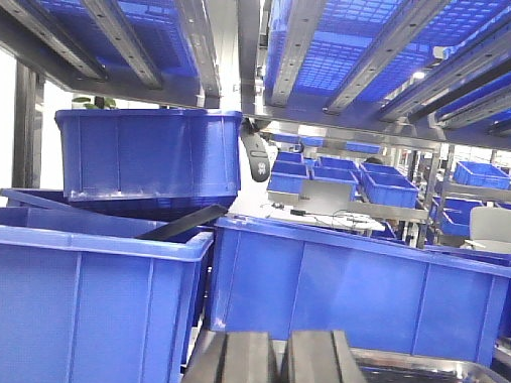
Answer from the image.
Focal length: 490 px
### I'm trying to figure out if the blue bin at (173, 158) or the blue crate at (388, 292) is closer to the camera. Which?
the blue crate

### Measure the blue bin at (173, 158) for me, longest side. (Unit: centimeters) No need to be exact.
33 centimeters

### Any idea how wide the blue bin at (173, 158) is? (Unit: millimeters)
196 millimeters

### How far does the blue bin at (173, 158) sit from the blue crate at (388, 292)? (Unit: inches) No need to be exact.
19 inches

